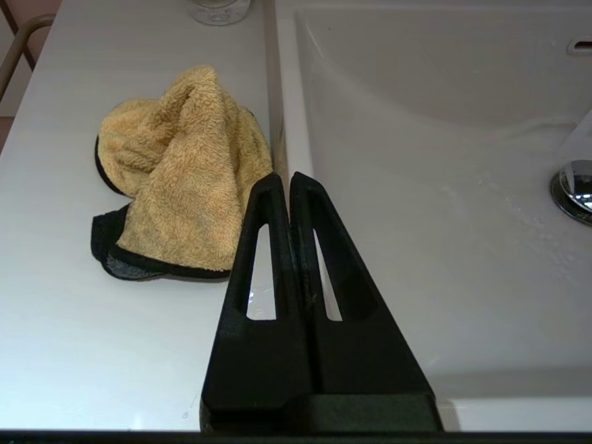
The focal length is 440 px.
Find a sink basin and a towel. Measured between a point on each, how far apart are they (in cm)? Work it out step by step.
Sink basin: at (451, 94), depth ~ 44.3 cm
Towel: at (181, 156), depth ~ 26.4 cm
Difference across the image ~ 26.0 cm
Depth difference = 44.3 - 26.4 = 17.9 cm
Total distance = sqrt(difference across the image**2 + depth difference**2) = sqrt(26.0**2 + 17.9**2) = 31.6 cm
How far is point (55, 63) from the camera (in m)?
0.427
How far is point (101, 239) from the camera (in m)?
0.310
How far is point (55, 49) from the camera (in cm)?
43.9
